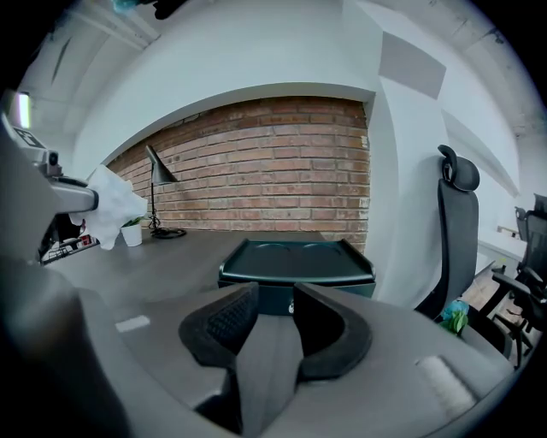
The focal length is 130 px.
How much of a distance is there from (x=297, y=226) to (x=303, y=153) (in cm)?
35.4

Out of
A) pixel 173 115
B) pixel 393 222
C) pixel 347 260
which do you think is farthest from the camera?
pixel 173 115

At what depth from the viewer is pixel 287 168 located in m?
0.589

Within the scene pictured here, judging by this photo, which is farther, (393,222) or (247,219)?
(247,219)

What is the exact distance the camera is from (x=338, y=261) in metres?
0.215

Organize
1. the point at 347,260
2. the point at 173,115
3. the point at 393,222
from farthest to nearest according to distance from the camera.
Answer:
the point at 173,115 > the point at 393,222 > the point at 347,260

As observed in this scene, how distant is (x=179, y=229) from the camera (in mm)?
682

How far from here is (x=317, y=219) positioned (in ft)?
2.027

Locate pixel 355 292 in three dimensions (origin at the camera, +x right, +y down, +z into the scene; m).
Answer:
(0.120, 0.108, 0.158)

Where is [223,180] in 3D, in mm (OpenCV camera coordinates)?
(-266, -205, 640)

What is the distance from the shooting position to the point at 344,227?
607 millimetres

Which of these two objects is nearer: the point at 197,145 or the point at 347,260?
the point at 347,260

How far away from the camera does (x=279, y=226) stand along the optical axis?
648 millimetres

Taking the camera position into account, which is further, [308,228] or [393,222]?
[308,228]

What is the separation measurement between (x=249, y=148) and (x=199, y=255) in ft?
1.746

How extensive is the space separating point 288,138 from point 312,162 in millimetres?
167

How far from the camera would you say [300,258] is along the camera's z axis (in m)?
0.234

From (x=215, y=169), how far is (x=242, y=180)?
168 mm

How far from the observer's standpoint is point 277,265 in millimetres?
215

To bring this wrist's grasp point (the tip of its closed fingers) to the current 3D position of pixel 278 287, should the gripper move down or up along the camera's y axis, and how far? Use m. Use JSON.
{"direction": "down", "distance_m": 0.043}

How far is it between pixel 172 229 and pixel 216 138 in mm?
595

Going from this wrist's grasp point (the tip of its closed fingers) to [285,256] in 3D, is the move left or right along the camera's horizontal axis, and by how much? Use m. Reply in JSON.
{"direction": "right", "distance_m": 0.030}

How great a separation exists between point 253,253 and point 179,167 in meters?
0.770

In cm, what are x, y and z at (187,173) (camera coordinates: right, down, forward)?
(-51.0, -27.5, 65.7)

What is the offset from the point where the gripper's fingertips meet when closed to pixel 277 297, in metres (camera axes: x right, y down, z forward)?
(0.012, 0.063, 0.071)

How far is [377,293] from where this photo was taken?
46.4cm

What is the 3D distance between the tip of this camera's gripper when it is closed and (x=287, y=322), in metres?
0.130
